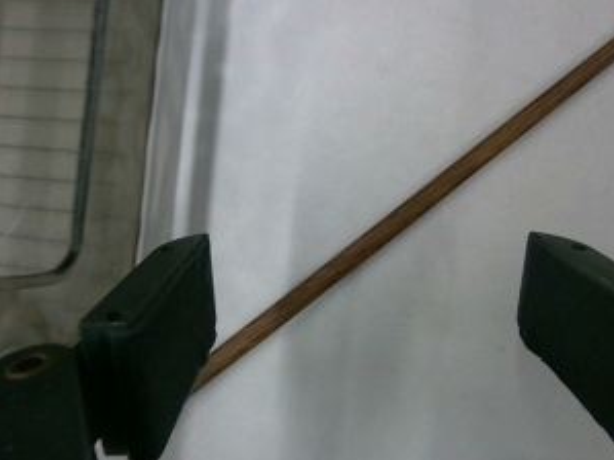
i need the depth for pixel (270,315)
Approx. 143mm.

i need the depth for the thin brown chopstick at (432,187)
Approx. 133mm.

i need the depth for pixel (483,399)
Approx. 130mm.

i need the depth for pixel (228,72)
Approx. 147mm.

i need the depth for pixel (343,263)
Approx. 136mm.

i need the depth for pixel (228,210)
Approx. 147mm.

